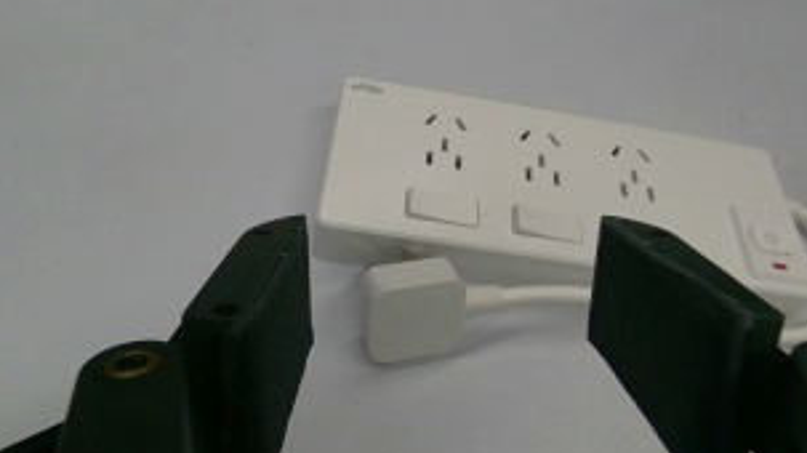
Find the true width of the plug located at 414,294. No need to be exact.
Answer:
4 cm.
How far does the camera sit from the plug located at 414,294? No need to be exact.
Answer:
20 cm.
